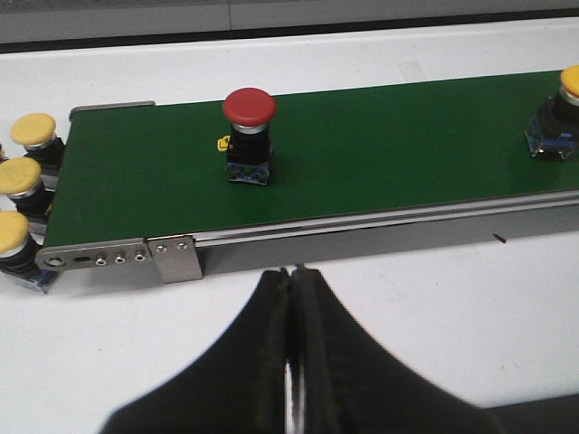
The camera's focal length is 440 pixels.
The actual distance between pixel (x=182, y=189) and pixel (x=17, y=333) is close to 17.6 centimetres.
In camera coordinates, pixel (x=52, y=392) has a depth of 33.9 centimetres.
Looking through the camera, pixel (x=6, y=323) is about 36.9 centimetres away.
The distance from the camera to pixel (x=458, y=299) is 38.7 centimetres.
